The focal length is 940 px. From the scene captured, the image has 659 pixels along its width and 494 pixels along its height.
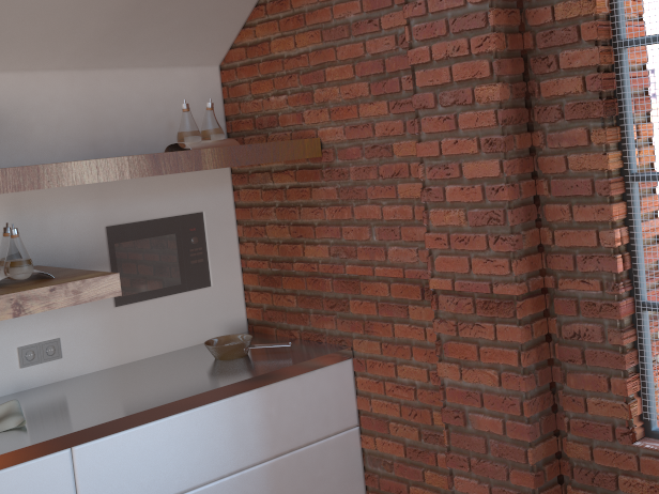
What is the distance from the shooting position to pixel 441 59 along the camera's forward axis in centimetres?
301

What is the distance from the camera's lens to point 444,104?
303 cm

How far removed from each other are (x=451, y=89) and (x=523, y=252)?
1.89 feet

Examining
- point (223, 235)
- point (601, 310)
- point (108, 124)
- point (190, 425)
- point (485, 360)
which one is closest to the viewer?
point (601, 310)

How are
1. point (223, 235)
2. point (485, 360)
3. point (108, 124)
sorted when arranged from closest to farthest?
point (485, 360) < point (108, 124) < point (223, 235)

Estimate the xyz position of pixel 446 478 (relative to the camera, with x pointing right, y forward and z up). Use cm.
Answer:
(43, 349, -85)

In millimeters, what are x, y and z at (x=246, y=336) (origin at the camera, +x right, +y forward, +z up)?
(-335, 3924, -362)

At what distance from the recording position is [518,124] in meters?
2.91

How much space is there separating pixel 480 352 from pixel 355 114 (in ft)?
3.47

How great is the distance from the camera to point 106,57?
150 inches

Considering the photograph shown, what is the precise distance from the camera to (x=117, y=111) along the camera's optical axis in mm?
3910

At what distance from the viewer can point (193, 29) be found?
12.8ft

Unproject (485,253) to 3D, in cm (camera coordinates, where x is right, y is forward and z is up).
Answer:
(50, 301, -2)

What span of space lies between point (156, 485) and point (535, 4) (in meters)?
2.01

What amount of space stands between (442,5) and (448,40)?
111mm

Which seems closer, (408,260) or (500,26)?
(500,26)

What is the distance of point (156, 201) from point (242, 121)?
51cm

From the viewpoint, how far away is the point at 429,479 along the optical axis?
357 centimetres

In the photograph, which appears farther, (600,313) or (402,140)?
(402,140)

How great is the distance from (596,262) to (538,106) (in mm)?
522

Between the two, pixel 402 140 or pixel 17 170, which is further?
pixel 402 140

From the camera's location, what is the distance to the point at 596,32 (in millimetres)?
2692

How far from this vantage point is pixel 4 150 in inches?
143
